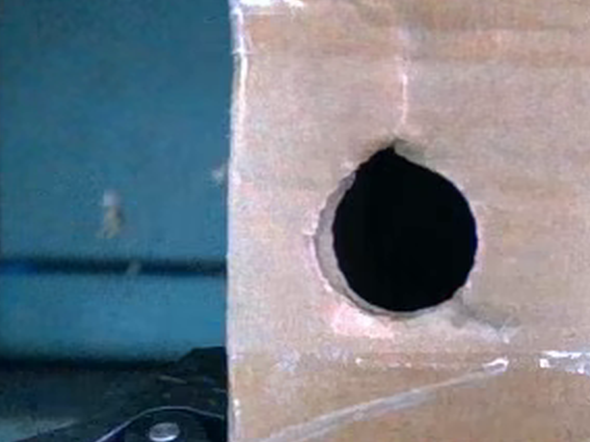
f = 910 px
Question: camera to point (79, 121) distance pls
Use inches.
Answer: 16.3in

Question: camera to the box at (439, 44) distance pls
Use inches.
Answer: 4.0in

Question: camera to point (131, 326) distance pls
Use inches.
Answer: 16.3in

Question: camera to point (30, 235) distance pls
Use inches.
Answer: 16.6in

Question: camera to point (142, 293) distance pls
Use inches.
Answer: 16.3in

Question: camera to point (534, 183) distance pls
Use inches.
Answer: 4.0in

